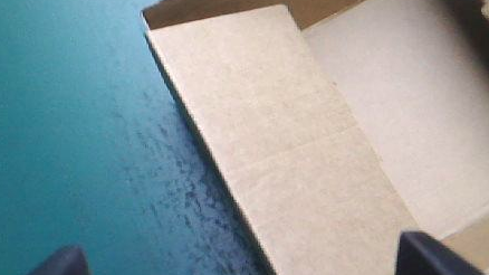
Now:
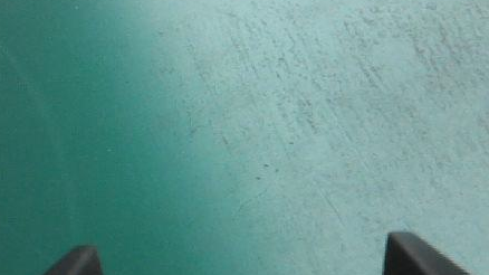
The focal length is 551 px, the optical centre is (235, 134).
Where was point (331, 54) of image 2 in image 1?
hidden
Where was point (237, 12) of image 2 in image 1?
[122, 112]
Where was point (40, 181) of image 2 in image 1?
out of view
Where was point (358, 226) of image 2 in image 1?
out of view
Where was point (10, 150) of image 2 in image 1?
out of view
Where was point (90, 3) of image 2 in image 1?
out of view
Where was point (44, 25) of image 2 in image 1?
out of view
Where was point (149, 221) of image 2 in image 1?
out of view
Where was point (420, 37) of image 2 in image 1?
hidden
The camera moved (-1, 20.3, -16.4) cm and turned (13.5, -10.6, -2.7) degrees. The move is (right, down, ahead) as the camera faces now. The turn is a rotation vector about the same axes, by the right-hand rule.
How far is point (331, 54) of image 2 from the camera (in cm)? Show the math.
In image 1: hidden, so can't triangulate
Depth ≈ 51.9 cm
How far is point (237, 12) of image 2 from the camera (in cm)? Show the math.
In image 1: (122, 112)
Lens distortion: small
Corrected for the turn = (122, 112) rotated by (-13.5, 10.6, 2.7) degrees = (223, 240)
Disparity in y = 240 − 12 = 228 px
Pixels from centre = 240 − 134 = 106 px
Depth = (focal length × move down − pixels from centre × move ahead) / disparity = (551 × 20.3 − 106 × (-16.4)) / 228 = (11185.3 − (-1738.4)) / 228 = 12923.7 / 228 = 56.7 cm
